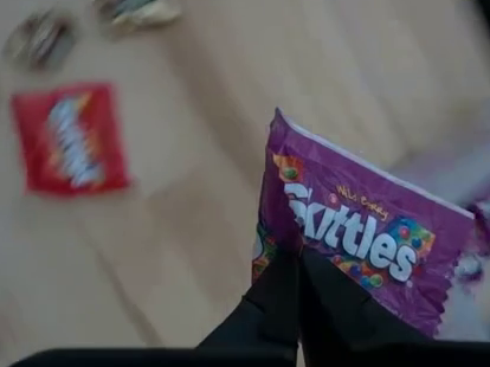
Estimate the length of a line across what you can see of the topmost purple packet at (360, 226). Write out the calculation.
Real span ≈ 6.6 cm
Edge pixels: (262, 193), (455, 259)
Span in the image = sqrt((455 - 262)^2 + (259 - 193)^2) = 204 px
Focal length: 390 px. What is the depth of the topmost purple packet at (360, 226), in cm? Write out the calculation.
Distance from the camera = focal length * real span / span in the image = 390 * 6.6 / 204 = 12.6 cm
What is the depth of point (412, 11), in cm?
33.5
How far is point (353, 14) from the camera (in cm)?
32.1
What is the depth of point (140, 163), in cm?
28.1
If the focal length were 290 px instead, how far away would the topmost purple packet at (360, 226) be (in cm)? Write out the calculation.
Distance from the camera = focal length * real span / span in the image = 290 * 6.6 / 204 = 9.4 cm
